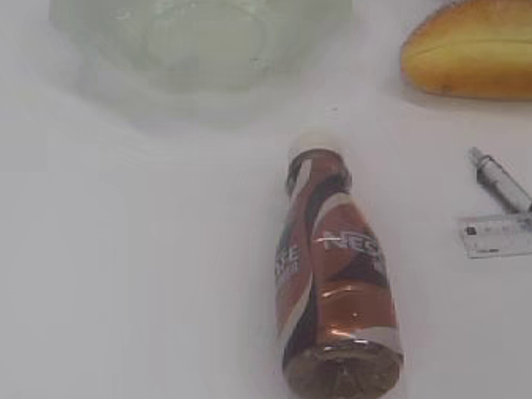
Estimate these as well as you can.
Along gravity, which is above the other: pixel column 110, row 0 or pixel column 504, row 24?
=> pixel column 504, row 24
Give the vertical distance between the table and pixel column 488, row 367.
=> 0.0 centimeters
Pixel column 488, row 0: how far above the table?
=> 6.1 centimeters
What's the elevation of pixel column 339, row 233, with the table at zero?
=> 5.4 centimeters
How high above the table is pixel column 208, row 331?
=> 0.0 centimeters
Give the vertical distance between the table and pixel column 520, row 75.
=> 3.2 centimeters
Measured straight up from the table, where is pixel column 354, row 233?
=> 5.2 centimeters
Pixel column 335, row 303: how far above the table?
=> 5.6 centimeters
